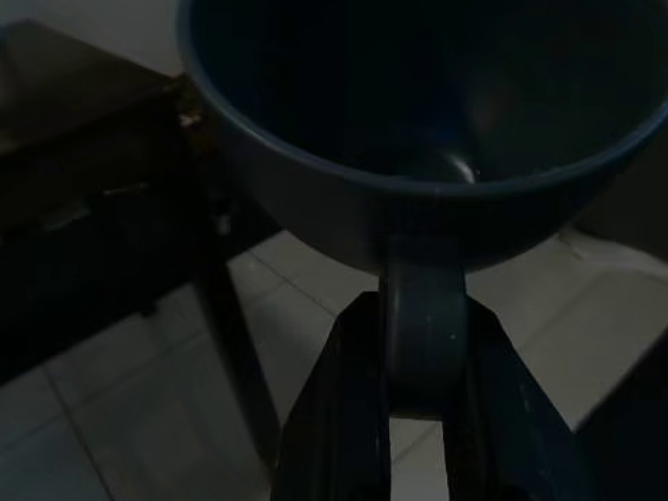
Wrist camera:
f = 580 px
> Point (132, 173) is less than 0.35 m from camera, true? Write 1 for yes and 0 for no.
0
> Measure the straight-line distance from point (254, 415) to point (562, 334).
0.590 m
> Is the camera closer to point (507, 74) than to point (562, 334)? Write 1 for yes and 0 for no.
1
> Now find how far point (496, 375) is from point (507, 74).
0.098 m
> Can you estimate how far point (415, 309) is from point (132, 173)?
0.521 m
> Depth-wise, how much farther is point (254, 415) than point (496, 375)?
0.710 m
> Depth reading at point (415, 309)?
0.081 m
